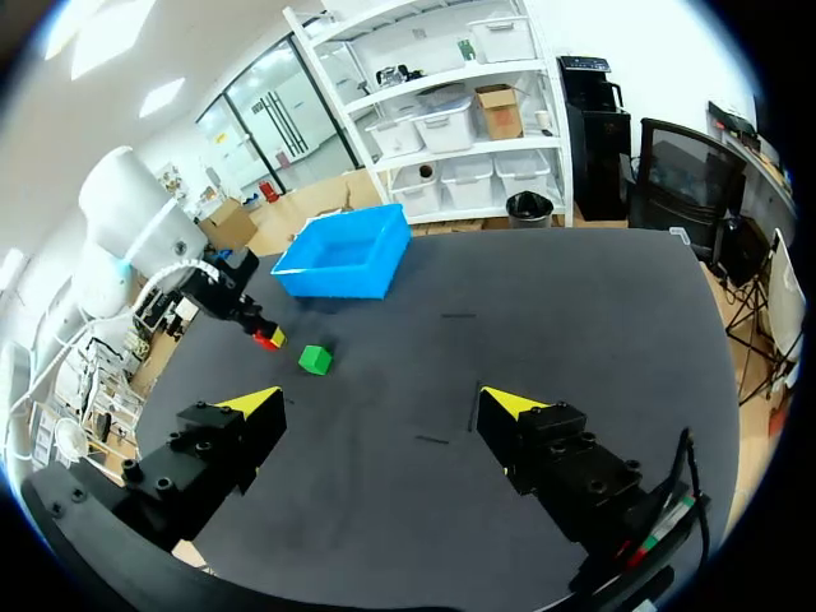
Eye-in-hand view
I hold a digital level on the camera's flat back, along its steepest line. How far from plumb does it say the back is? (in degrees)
45
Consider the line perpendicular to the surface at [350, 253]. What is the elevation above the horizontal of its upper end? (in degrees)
87
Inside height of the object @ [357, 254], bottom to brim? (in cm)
7
